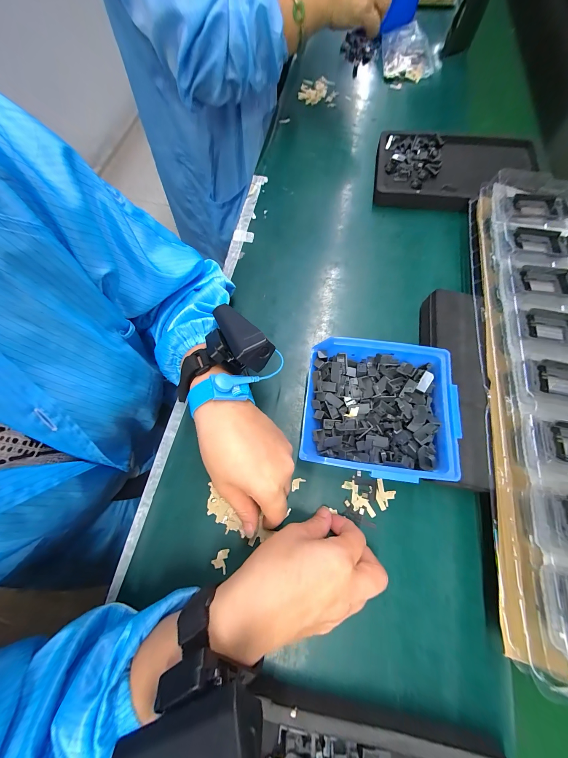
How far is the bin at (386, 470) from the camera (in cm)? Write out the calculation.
Edges: (303, 410), (460, 410)
Real size ≈ 16.0 cm
Size in the image = 460 - 303 = 157 px
Focal length ≈ 250 px
Depth = focal length * real size / size in the image = 250 * 16.0 / 157 = 25.5 cm
